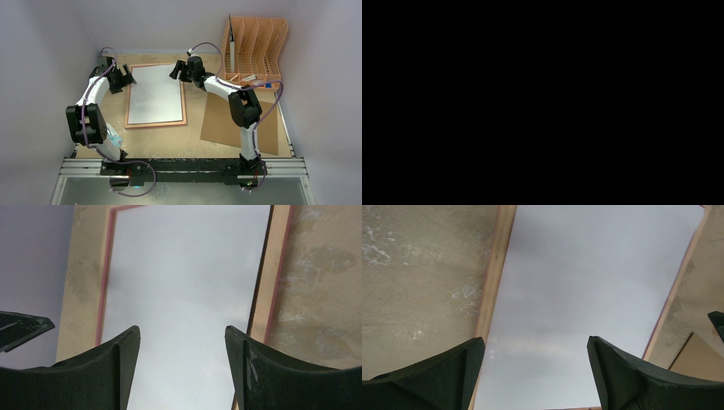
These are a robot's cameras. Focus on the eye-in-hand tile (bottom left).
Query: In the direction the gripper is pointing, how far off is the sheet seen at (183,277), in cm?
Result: Approximately 13.3 centimeters.
